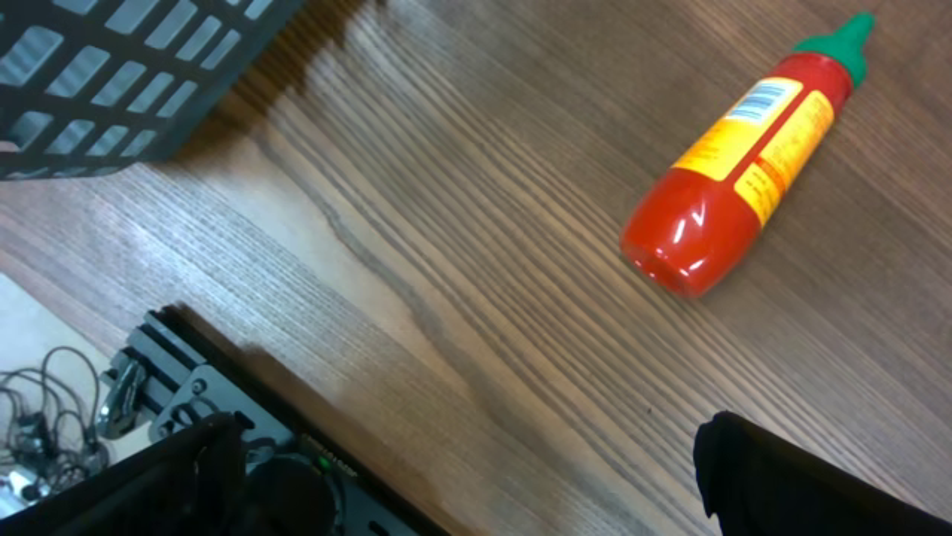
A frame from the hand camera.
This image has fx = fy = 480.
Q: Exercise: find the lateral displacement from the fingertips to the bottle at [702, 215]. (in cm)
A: It comes to 11.8 cm to the right.
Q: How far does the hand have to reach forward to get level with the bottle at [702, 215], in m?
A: About 0.167 m, forward only.
